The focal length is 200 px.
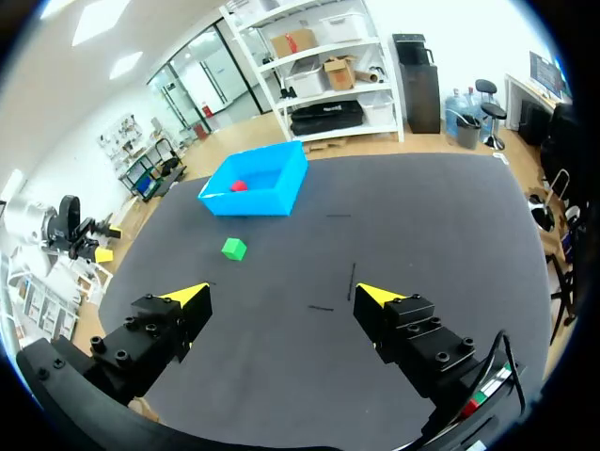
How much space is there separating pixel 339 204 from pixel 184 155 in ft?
13.99

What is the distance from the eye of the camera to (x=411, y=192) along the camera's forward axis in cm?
32.0

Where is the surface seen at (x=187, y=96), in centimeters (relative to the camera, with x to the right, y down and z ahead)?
(-236.2, -274.2, 307.8)

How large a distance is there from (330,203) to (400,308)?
310 mm

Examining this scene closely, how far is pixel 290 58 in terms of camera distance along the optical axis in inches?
46.95

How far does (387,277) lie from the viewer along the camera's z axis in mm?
250

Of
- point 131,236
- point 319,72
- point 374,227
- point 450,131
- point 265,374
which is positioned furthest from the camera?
point 131,236

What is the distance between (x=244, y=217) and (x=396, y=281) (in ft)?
1.10

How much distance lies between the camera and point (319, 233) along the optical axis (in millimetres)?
339

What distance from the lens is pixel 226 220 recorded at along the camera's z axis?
45.4 cm

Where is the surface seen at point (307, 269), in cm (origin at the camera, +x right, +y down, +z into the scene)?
(1.3, 6.8, 30.3)

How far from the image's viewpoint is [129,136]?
9.342ft

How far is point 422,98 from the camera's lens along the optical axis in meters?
1.23

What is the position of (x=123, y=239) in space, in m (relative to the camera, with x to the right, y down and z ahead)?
(-2.812, 0.261, 2.257)

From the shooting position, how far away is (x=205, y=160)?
107.09 inches

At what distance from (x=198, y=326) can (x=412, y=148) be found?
6.027 feet

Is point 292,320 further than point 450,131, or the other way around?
point 450,131

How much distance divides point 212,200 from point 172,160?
3.48 metres

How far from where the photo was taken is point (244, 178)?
0.53 meters

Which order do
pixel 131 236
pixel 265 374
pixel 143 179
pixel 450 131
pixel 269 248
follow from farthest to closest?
pixel 143 179
pixel 131 236
pixel 450 131
pixel 269 248
pixel 265 374

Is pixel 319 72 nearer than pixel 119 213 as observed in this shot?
Yes

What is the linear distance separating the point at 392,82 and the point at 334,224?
59.94 inches

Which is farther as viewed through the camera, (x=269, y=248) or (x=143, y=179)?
(x=143, y=179)
